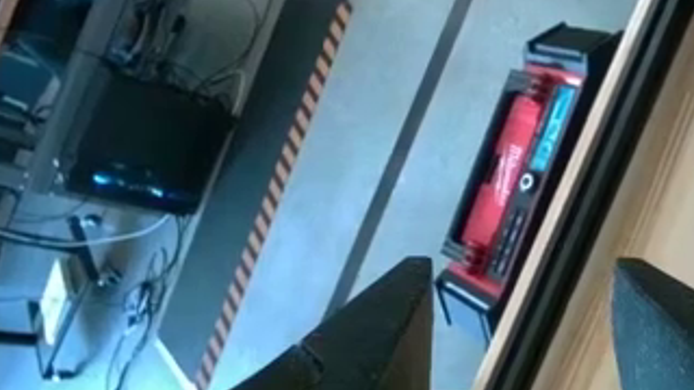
Can you tell how far the spot at (519, 174) is from the camera (cm)? -> 110 cm
Can you tell how far the spot at (495, 141) is from the camera (cm)? -> 116 cm
Can you tell how far the spot at (593, 115) is from the camera (cm)? -> 43 cm
Can you tell how far the spot at (682, 59) is from the camera (cm)? -> 41 cm
Can you tell how far the spot at (645, 18) is from the camera (cm)? -> 42 cm
